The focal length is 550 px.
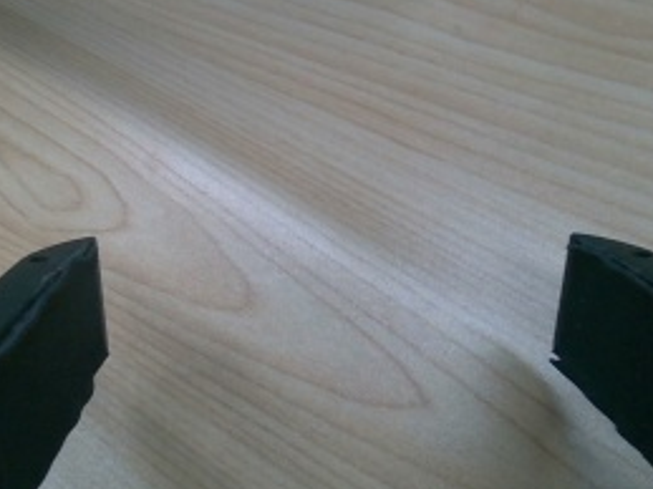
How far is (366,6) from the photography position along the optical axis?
167 millimetres

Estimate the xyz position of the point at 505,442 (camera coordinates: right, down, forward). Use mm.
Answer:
(32, 36, 104)

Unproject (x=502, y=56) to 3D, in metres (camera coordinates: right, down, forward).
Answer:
(0.049, -0.053, 0.156)

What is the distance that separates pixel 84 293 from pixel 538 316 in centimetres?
8.8

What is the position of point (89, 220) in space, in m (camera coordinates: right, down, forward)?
(-0.056, -0.006, 0.126)

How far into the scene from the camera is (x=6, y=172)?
133 millimetres

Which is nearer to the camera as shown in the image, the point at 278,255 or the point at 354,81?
the point at 278,255

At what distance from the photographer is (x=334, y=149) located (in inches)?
5.43

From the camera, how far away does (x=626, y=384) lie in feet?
0.26

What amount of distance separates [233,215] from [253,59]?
0.05 m

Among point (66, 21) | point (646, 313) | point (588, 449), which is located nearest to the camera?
point (646, 313)

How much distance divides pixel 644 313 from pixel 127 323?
0.302 feet

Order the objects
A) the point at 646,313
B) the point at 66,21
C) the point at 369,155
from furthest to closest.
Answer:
the point at 66,21 > the point at 369,155 > the point at 646,313

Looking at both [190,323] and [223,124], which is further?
[223,124]

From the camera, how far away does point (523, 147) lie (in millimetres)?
139

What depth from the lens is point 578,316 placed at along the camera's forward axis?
0.285ft

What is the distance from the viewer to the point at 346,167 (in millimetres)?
135

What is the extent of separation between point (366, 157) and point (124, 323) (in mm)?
69

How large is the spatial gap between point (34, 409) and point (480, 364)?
81mm

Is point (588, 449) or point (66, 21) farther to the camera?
point (66, 21)

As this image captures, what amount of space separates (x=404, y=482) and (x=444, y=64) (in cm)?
10.9

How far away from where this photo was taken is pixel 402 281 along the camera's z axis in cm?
12.0

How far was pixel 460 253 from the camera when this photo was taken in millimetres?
124
